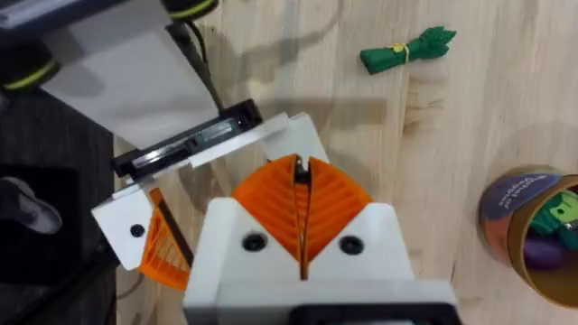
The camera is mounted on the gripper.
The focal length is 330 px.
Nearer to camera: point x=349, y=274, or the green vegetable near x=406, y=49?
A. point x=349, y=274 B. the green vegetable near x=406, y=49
A.
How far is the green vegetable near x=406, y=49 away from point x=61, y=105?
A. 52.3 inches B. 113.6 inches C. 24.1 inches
A.
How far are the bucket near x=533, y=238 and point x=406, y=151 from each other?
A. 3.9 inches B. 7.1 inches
B.
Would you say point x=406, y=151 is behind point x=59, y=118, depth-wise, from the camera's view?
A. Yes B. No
B.
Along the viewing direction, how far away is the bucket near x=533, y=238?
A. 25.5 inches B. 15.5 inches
B.
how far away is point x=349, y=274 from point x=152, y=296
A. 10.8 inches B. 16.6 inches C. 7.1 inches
B.
